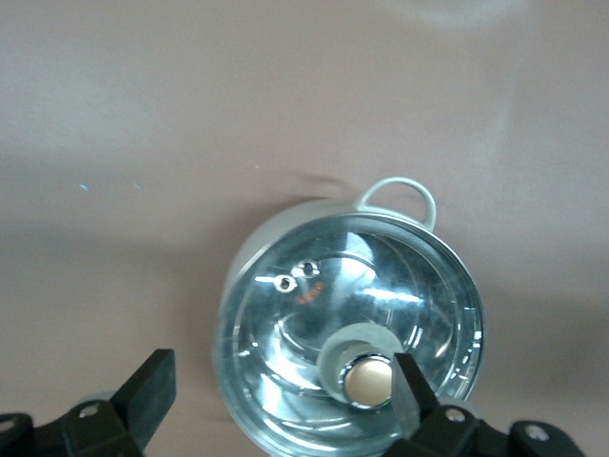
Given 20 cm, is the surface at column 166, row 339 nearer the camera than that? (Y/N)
N
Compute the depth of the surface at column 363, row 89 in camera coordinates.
42.0 cm
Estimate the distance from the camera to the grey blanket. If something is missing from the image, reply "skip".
skip
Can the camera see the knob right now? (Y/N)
Y
